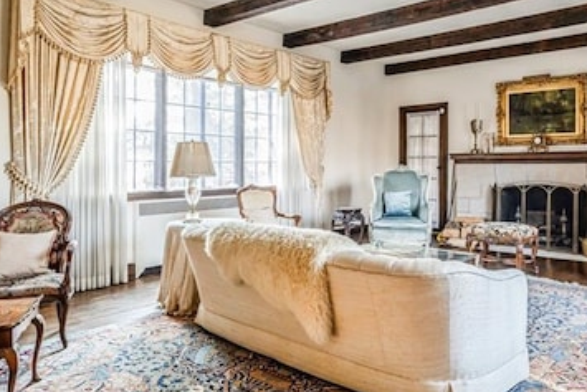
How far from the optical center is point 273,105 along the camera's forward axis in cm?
669

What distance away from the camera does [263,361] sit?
2.96 metres

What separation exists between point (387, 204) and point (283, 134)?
1731 millimetres

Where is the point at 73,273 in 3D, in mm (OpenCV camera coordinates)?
(-1994, 728, 4916)

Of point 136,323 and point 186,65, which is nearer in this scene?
point 136,323

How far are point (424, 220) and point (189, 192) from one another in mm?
2789

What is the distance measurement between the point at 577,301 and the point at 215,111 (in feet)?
14.7

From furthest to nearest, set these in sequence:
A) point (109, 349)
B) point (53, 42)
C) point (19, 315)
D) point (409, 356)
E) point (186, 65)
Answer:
point (186, 65) > point (53, 42) > point (109, 349) > point (19, 315) > point (409, 356)

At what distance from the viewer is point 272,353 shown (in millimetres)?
2911

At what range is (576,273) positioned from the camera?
16.2 ft

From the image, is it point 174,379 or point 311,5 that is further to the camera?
point 311,5

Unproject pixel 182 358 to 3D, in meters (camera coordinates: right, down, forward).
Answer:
(-0.65, 0.99, 3.10)

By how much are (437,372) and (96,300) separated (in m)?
3.41

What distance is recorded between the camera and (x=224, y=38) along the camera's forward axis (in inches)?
231

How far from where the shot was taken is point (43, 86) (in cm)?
468

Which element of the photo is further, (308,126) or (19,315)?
(308,126)

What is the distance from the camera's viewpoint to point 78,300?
4.64 m

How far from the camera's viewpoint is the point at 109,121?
5.12m

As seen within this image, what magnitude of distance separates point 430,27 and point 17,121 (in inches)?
183

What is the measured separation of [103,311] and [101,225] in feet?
3.65

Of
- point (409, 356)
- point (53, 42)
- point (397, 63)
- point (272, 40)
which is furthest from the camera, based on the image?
point (397, 63)

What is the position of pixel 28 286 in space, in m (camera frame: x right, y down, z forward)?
(-1.68, 0.59, 3.47)

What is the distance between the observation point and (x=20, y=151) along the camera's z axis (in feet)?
15.1
